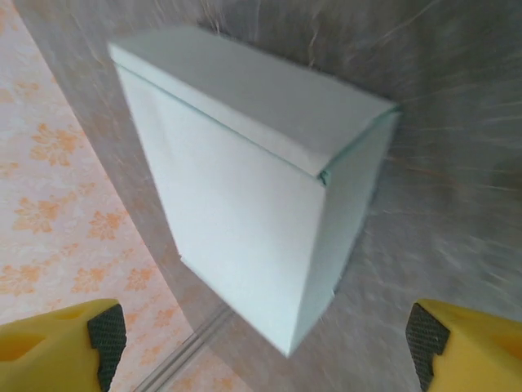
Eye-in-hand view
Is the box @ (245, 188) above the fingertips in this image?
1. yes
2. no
1
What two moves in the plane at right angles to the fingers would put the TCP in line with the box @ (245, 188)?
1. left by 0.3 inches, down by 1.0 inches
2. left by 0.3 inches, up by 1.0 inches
2
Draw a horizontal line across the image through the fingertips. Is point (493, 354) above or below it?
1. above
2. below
2
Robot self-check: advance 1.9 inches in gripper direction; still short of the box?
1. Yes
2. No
2
